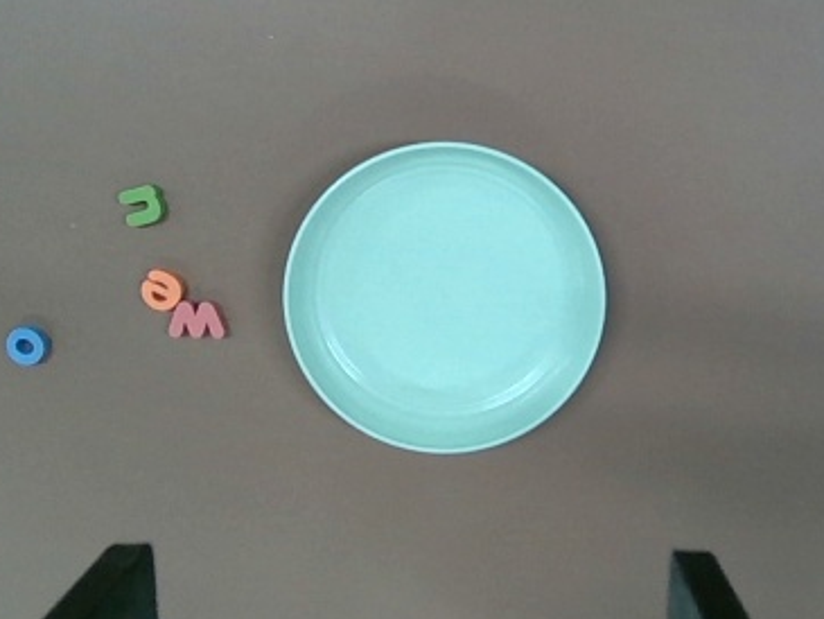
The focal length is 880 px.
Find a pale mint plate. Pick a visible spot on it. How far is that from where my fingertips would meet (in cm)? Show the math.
Where the fingertips would meet: at (419, 570), depth ≈ 16.4 cm
Pale mint plate: at (443, 299), depth ≈ 56.2 cm
Ahead = object depth - fingertip depth = 56.2 - 16.4 = 39.8 cm
Right of the fingertips ≈ -1.1 cm
Down from the fingertips ≈ -2.9 cm
Distance = √(ahead² + right² + down²) = √(39.8² + (-1.1)² + (-2.9)²) = 39.9 cm
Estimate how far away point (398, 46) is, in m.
0.535
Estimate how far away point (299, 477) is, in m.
0.592
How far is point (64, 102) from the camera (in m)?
0.541
